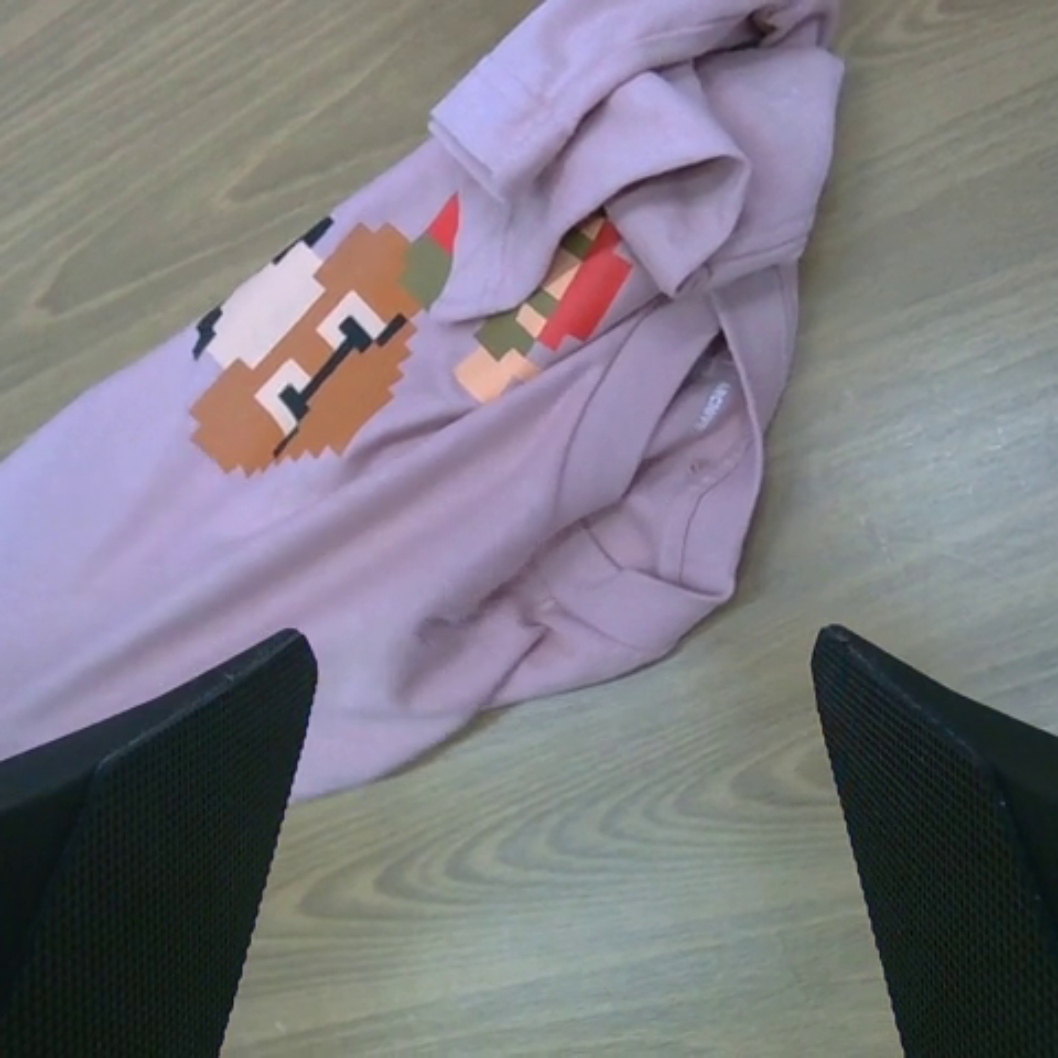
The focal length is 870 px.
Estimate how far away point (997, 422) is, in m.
0.26
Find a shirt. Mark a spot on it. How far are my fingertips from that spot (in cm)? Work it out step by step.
Where the fingertips would meet: at (557, 648), depth ~ 14.9 cm
Shirt: at (322, 576), depth ~ 29.8 cm
Ahead = object depth - fingertip depth = 29.8 - 14.9 = 14.9 cm
Right of the fingertips ~ -8.7 cm
Down from the fingertips ~ -0.5 cm
Distance = sqrt(ahead**2 + right**2 + down**2) = sqrt(14.9**2 + (-8.7)**2 + (-0.5)**2) = 17.3 cm
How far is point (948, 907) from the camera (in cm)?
9.4
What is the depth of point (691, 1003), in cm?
27.5
